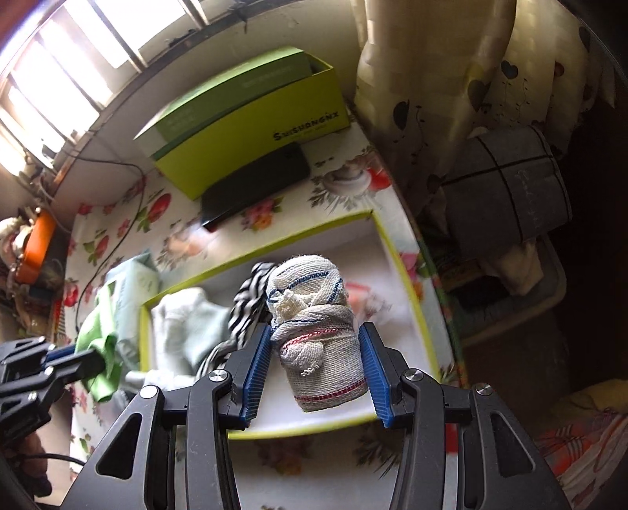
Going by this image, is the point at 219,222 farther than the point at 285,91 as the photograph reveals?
Yes

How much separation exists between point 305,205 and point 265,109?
0.14 metres

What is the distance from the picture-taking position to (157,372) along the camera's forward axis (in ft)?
0.58

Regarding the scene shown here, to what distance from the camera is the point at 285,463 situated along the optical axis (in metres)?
0.16

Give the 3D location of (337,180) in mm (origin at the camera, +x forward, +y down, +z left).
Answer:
(266, -100, -27)

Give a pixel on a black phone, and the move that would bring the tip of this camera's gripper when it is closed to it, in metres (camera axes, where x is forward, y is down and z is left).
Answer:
[255,184], offset (0.163, -0.141, 0.075)

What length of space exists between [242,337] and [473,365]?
1.904 feet

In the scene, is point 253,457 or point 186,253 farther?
point 186,253

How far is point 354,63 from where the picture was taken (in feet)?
1.00

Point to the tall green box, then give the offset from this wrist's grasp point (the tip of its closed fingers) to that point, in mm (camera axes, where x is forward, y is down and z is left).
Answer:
(251, 122), offset (134, -222, 80)

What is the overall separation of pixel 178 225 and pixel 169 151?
0.12 metres

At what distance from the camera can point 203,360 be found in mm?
184

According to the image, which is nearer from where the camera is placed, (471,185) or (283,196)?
(283,196)

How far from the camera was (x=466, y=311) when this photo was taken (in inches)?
16.62

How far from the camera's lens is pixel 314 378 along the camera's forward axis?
99mm

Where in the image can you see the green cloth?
(101, 328)

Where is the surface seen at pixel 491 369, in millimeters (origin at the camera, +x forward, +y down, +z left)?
(459, 267, -462)

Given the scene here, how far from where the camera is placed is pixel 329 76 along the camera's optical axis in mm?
230

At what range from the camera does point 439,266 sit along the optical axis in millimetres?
461

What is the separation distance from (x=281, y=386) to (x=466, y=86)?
38.3 centimetres
